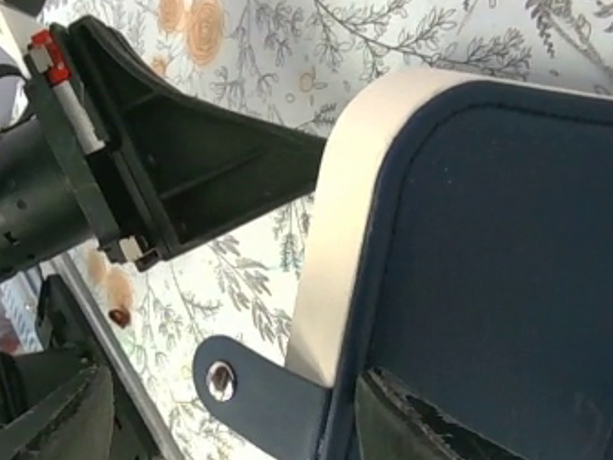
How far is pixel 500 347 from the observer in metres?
0.167

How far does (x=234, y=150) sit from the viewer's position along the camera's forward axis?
293 millimetres

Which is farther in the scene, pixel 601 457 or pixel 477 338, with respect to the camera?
pixel 601 457

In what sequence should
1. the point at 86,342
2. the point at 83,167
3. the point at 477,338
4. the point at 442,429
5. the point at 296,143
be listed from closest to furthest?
the point at 442,429
the point at 477,338
the point at 83,167
the point at 296,143
the point at 86,342

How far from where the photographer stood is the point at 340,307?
147 millimetres

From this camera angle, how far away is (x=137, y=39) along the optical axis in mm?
479

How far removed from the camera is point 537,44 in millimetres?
271

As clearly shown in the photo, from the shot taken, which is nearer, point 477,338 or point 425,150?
point 425,150

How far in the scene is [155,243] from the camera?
0.282 metres

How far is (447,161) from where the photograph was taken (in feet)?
0.473

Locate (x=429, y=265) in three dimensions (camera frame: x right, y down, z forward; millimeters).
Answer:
(25, 8, 150)

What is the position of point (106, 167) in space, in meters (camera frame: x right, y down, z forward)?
(-0.080, -0.025, 0.281)

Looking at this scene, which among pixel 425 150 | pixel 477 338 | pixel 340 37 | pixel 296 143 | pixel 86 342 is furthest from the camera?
pixel 86 342

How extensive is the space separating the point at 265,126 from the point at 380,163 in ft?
0.529

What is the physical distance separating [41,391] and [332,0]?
0.335 m

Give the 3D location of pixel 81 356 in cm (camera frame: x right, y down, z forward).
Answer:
(-17.2, 9.6, 52.6)

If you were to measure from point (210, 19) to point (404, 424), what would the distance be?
0.348 meters

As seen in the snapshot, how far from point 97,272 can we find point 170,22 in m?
0.199

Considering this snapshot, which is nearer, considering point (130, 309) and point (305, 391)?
point (305, 391)

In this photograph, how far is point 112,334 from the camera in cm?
52.4

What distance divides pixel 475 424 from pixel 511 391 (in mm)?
12

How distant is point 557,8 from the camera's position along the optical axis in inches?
10.44

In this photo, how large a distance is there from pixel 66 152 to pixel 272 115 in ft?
0.447
